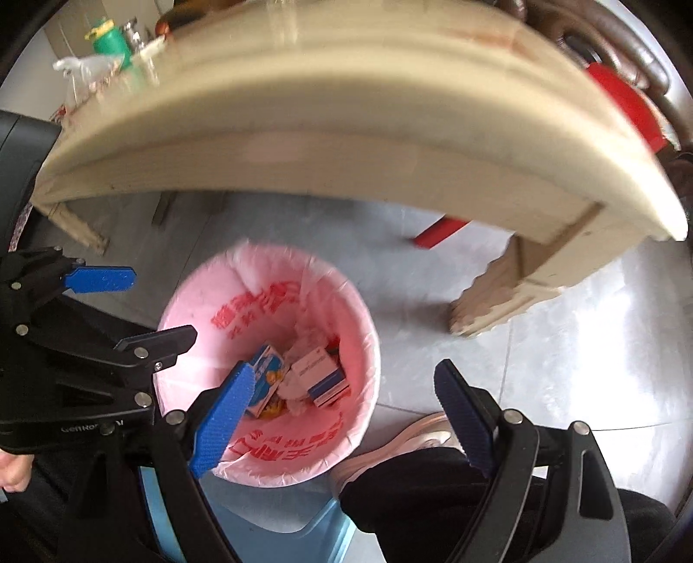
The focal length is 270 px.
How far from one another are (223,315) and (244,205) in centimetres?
41.3

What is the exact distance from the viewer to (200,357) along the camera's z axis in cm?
32.2

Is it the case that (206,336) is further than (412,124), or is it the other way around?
(206,336)

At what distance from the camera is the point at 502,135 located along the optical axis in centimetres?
9.4

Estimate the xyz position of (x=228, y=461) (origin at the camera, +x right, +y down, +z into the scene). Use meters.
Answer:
(-0.119, 0.176, 0.218)

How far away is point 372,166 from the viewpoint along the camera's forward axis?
0.148 meters

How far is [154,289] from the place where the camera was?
594 mm

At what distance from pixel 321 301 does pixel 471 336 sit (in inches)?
13.21

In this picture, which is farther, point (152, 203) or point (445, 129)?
point (152, 203)

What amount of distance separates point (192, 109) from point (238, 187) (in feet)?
0.322

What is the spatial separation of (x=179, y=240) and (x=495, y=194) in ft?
2.462

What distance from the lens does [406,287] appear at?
54.1 centimetres

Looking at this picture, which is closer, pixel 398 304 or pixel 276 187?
pixel 276 187

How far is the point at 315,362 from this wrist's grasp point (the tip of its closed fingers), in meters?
0.309

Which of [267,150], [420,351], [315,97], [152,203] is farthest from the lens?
[152,203]

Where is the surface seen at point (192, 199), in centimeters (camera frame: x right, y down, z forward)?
(-45.9, -28.3, 68.5)

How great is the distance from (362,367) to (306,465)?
0.363 feet

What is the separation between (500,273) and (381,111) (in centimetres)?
26.7

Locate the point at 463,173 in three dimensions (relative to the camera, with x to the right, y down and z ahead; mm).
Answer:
(69, -69, 132)

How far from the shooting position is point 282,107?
111mm

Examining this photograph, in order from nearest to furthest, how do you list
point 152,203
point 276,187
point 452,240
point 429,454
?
point 276,187, point 429,454, point 452,240, point 152,203

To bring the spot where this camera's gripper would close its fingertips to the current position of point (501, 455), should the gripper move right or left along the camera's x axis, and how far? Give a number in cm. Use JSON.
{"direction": "right", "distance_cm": 4.0}

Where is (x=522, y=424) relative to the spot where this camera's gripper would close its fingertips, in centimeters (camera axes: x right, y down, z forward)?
(5.2, 0.3, -7.1)

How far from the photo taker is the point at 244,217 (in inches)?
25.10

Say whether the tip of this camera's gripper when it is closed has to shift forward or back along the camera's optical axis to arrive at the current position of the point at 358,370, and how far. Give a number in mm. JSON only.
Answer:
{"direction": "forward", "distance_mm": 120}

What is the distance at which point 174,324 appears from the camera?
0.900ft

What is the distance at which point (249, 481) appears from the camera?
0.198m
